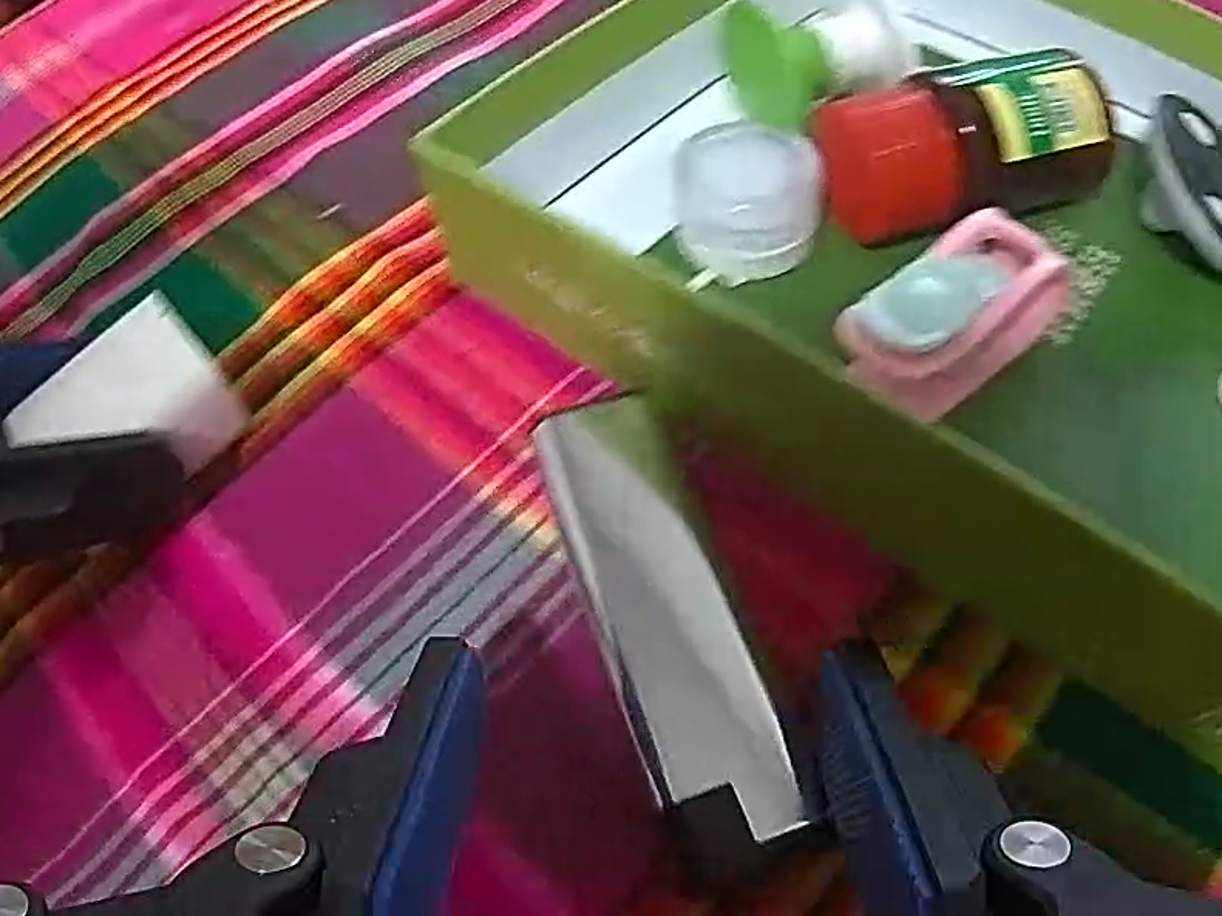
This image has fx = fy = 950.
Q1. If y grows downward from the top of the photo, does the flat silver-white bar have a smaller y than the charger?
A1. No

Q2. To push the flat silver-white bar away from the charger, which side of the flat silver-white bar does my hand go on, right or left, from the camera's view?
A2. Left

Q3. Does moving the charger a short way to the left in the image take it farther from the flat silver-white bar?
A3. Yes

